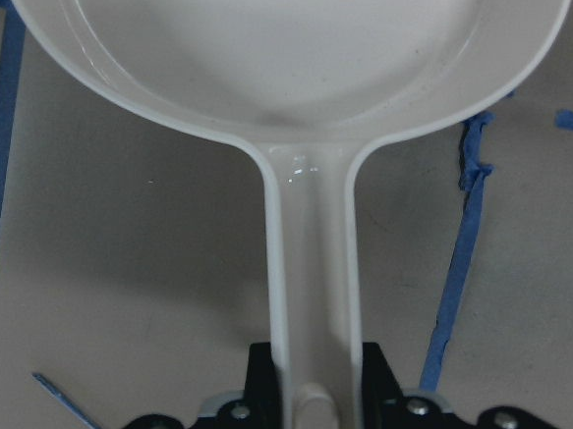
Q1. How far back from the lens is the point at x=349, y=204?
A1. Measured from the camera, the point at x=349, y=204 is 14.5 cm away.

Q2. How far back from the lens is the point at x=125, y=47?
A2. Measured from the camera, the point at x=125, y=47 is 19.1 cm away.

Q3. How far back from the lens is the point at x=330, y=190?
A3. Measured from the camera, the point at x=330, y=190 is 14.7 cm away.

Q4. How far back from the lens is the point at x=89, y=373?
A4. Measured from the camera, the point at x=89, y=373 is 23.3 cm away.

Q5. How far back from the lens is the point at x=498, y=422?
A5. Measured from the camera, the point at x=498, y=422 is 10.6 cm away.

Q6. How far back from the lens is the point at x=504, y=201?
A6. Measured from the camera, the point at x=504, y=201 is 23.7 cm away.

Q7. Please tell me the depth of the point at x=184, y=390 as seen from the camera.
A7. From the lens, the point at x=184, y=390 is about 23.8 cm away.

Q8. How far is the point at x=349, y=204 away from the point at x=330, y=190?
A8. In the real scene, the point at x=349, y=204 and the point at x=330, y=190 are separated by 0.8 cm, point to point.

